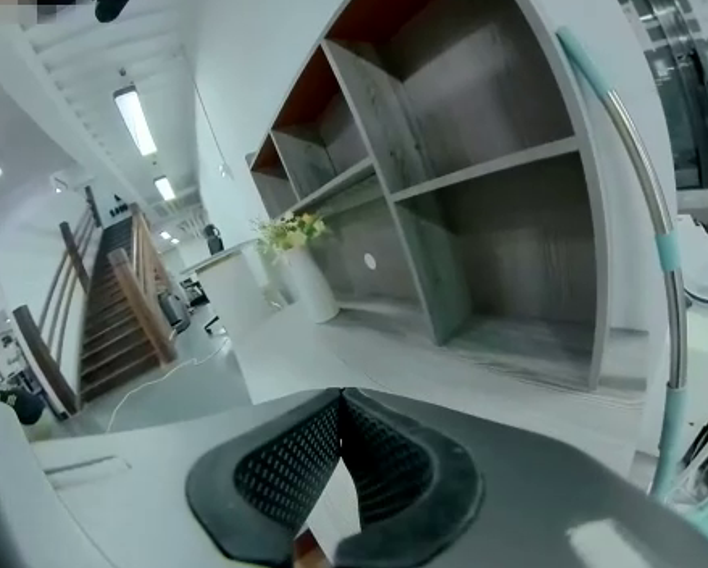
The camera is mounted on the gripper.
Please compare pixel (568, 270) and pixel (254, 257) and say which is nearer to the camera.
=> I'd say pixel (568, 270).
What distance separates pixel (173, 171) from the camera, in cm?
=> Approximately 327.0 cm.
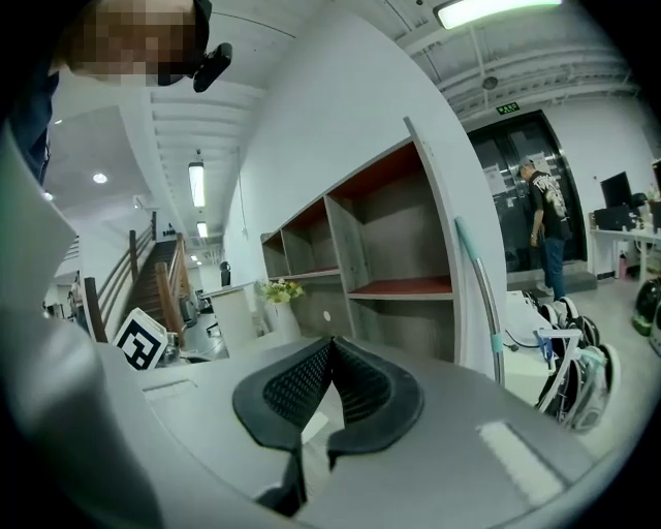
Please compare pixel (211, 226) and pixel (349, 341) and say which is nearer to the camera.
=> I'd say pixel (349, 341).
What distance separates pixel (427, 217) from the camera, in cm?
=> Approximately 33.0 cm.
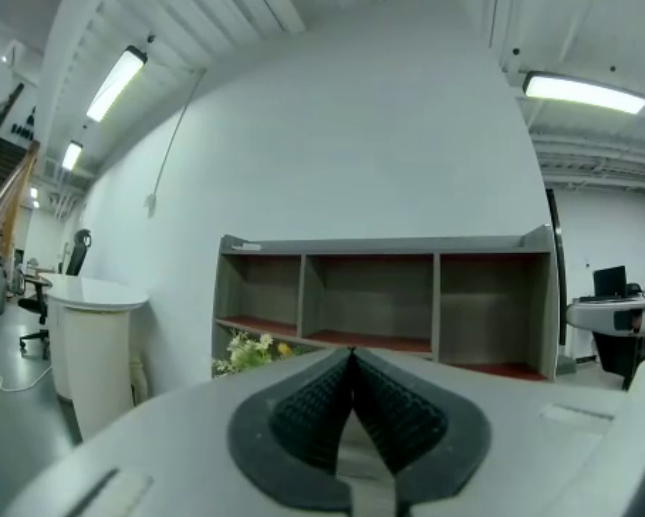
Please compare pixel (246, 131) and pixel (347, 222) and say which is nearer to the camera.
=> I'd say pixel (347, 222).
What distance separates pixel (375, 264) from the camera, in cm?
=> Approximately 57.3 cm.
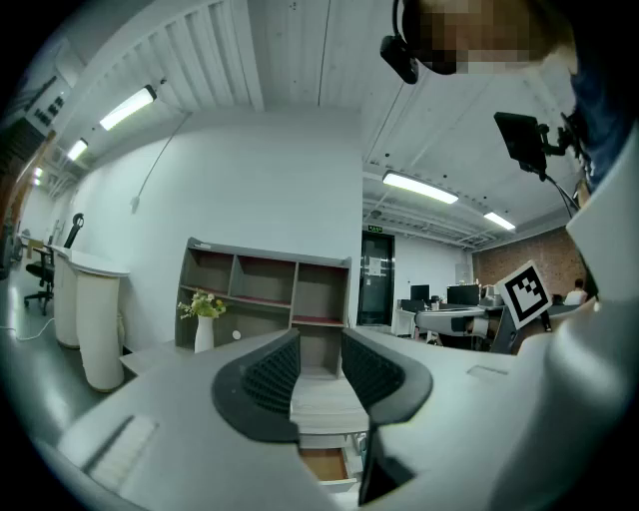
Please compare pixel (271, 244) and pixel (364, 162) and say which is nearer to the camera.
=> I'd say pixel (271, 244).
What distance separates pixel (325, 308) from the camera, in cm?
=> Approximately 77.7 cm.
